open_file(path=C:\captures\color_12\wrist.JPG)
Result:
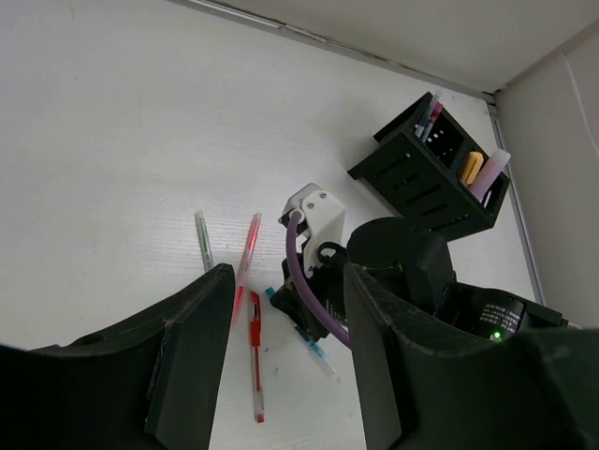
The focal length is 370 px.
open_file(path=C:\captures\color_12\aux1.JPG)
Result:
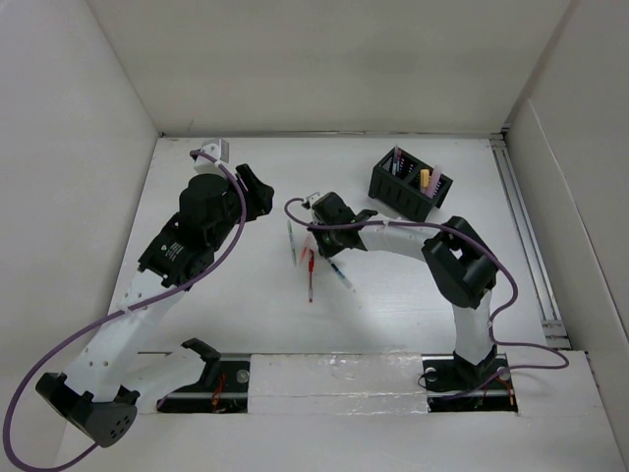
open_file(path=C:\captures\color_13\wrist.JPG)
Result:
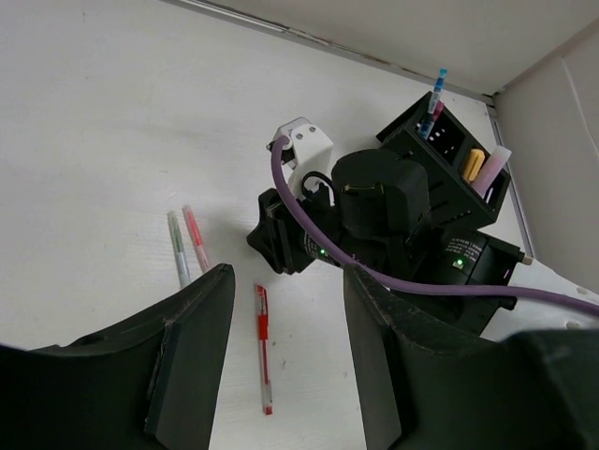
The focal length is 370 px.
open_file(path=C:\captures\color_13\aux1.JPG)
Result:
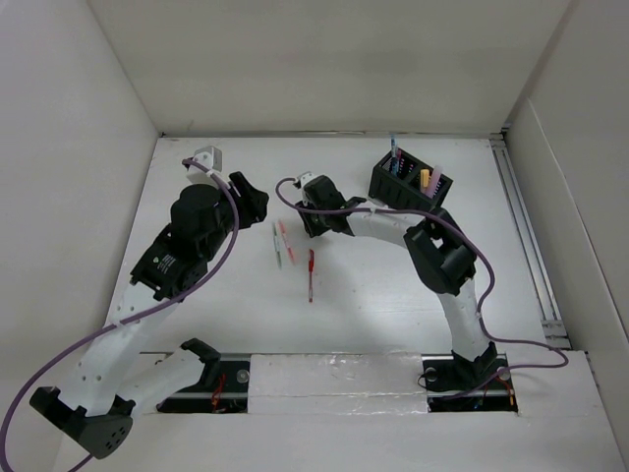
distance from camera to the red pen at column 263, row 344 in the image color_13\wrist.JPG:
44 cm
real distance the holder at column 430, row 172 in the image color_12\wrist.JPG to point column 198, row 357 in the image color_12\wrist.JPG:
45 cm
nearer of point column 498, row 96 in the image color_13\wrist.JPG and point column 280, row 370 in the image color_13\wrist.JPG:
point column 280, row 370 in the image color_13\wrist.JPG
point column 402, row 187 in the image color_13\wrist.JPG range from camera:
26 cm
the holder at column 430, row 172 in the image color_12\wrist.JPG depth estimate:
49 cm
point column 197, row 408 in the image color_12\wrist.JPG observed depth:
10 cm
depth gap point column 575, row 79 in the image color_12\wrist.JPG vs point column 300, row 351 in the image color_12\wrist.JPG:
26 cm
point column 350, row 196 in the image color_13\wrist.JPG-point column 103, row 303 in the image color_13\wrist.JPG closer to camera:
point column 350, row 196 in the image color_13\wrist.JPG
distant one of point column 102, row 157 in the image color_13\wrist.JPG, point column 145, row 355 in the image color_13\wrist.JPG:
point column 102, row 157 in the image color_13\wrist.JPG
